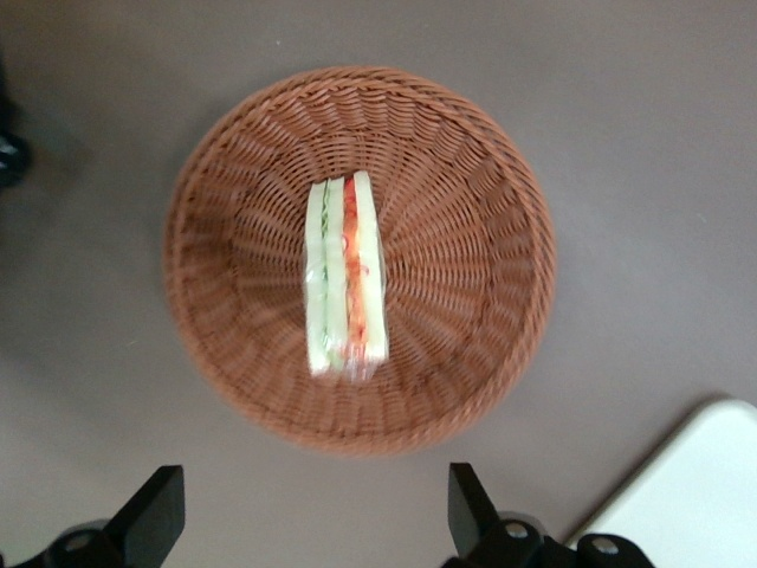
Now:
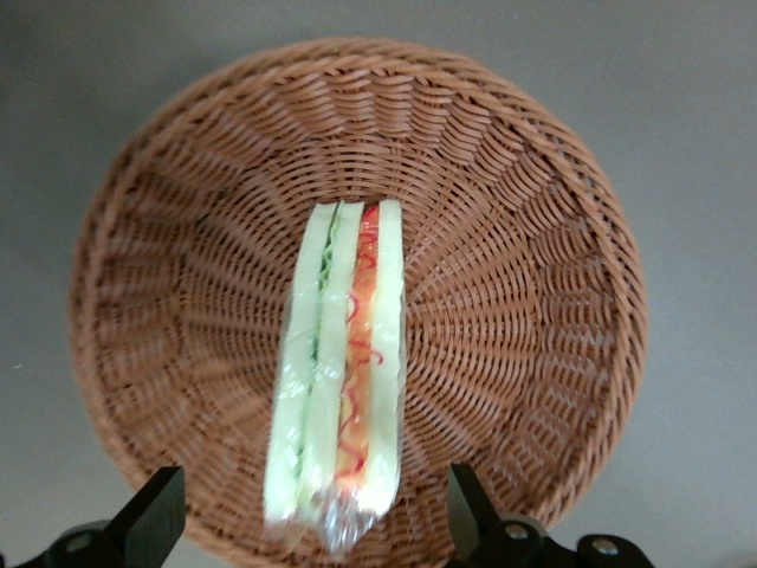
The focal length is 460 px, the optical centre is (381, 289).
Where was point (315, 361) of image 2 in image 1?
[326, 279]
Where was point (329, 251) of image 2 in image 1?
[325, 213]
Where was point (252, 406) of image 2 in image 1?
[298, 337]
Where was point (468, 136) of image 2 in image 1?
[405, 117]
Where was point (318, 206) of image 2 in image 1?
[314, 186]
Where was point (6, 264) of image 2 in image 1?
[113, 271]
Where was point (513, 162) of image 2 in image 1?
[438, 128]
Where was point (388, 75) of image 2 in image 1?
[340, 89]
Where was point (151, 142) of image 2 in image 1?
[198, 165]
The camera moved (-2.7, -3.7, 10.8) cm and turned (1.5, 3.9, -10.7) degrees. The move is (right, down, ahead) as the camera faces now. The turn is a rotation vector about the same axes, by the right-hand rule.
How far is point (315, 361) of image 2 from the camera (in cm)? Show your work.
In image 1: (326, 279)
Lens distortion: small
Without the rotation = (326, 279) rotated by (-1.5, -3.9, 10.7) degrees = (296, 278)
Parallax in y = 278 - 361 = -83 px
Pixels from centre = 278 - 289 = -11 px
Depth = (focal length × move down - pixels from centre × move ahead) / parallax = (460 × (-3.7) - (-11) × 10.8) / (-83) = (-1702 - (-118.8)) / (-83) = -1583.2 / (-83) = 19.1 cm
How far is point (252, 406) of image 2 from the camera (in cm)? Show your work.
In image 1: (298, 337)
Lens distortion: small
Without the rotation = (298, 337) rotated by (-1.5, -3.9, 10.7) degrees = (256, 330)
Parallax in y = 330 - 406 = -76 px
Pixels from centre = 330 - 289 = 41 px
Depth = (focal length × move down - pixels from centre × move ahead) / parallax = (460 × (-3.7) - 41 × 10.8) / (-76) = (-1702 - 442.8) / (-76) = -2144.8 / (-76) = 28.2 cm
